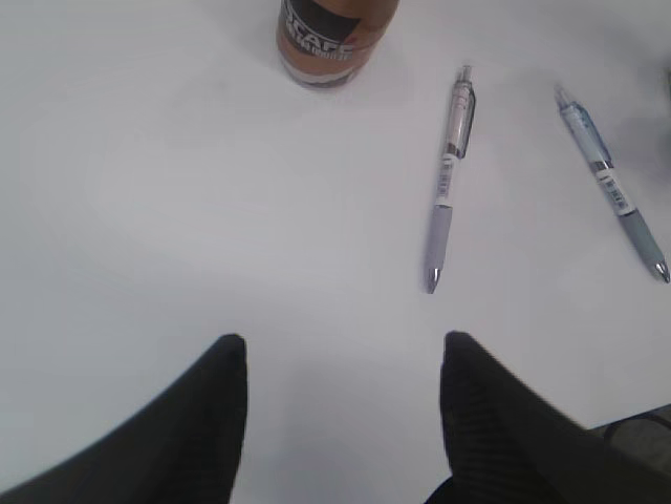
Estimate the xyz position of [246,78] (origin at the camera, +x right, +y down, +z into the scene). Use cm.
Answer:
(-5.1, -8.9, 29.6)

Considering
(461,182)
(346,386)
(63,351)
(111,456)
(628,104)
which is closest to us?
(111,456)

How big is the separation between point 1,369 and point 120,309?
6.2 centimetres

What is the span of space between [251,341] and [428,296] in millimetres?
107

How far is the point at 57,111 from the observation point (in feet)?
0.90

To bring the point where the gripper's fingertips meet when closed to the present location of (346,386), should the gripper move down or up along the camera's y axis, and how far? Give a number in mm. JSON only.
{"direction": "down", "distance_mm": 55}

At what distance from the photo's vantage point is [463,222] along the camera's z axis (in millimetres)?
317

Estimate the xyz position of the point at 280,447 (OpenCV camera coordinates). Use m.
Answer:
(-0.030, 0.116, 0.284)

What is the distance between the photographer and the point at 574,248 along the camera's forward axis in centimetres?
33.0

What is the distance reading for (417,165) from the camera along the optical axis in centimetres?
31.3

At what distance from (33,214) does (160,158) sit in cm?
7.0

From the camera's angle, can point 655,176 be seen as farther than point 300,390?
Yes

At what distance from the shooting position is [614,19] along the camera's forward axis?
0.35 m

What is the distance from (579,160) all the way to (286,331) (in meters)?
0.22

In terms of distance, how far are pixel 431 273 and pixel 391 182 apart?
59 millimetres

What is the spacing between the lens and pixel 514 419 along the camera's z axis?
0.268 ft

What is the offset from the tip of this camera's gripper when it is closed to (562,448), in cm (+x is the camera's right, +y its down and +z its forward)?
(3.0, -0.2, -4.7)

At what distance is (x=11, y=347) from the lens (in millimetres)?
261

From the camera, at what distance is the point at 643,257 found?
33.9 centimetres

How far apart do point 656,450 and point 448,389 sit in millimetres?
308

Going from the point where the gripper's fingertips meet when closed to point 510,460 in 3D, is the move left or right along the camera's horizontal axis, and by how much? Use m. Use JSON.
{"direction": "right", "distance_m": 0.024}

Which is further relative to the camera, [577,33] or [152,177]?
[577,33]

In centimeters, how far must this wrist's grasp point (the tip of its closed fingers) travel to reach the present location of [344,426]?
18.8

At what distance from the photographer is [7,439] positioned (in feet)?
0.84

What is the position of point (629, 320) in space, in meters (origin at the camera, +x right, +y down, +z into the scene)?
(0.189, 0.055, 0.334)

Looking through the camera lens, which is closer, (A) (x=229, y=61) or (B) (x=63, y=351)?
(B) (x=63, y=351)

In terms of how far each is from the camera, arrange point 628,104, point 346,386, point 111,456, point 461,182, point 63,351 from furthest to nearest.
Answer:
point 628,104, point 461,182, point 346,386, point 63,351, point 111,456
